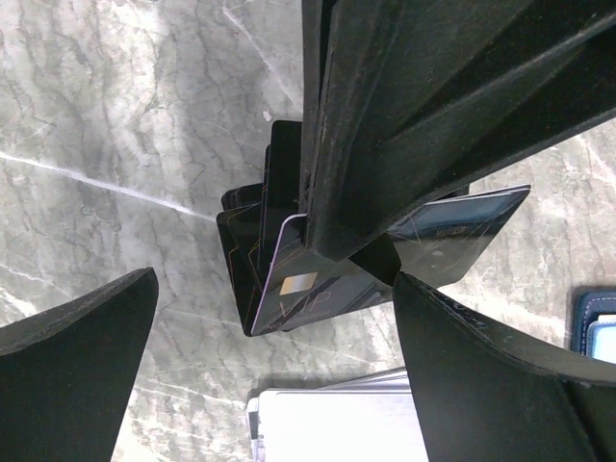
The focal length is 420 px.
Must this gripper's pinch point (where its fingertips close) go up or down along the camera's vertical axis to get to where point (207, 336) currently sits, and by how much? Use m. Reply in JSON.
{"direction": "down", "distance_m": 0.027}

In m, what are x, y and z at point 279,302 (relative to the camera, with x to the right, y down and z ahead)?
(-0.009, 0.022, 0.127)

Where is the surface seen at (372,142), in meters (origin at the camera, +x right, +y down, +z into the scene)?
(0.013, -0.017, 0.083)

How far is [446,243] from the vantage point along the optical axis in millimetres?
146

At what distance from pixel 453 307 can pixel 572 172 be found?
13.1 cm

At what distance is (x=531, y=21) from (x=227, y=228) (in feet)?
0.41

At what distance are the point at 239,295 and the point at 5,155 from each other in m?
0.11

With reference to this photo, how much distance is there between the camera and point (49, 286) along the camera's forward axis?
0.17 metres

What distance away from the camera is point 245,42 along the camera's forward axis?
0.562ft

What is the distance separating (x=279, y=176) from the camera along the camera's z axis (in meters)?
0.17

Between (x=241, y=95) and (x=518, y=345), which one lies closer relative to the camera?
(x=518, y=345)

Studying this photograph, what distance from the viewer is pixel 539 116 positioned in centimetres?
8.9

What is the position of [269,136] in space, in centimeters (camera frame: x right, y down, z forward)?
(-1.7, -4.0, 17.5)

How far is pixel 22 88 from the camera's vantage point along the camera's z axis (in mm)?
160

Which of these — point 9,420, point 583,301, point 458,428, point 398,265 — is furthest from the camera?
point 583,301

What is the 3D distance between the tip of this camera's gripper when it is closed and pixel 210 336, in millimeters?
50

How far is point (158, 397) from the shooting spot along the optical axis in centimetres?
17.7

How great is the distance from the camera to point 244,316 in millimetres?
172

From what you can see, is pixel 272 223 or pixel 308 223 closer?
pixel 308 223

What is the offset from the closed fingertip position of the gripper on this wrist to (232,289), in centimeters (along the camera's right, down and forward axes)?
(-1.9, 0.6, 2.7)

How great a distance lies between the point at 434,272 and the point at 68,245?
0.485 ft

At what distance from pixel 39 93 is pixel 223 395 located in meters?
0.15

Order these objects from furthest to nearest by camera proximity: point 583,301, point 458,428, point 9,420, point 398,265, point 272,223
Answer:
1. point 583,301
2. point 272,223
3. point 398,265
4. point 458,428
5. point 9,420

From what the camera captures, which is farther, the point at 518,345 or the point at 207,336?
the point at 207,336

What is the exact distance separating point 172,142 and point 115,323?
8.4cm

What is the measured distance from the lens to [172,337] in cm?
17.6

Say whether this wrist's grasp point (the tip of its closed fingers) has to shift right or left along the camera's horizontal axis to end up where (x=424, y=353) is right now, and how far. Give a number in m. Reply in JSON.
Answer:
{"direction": "right", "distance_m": 0.045}
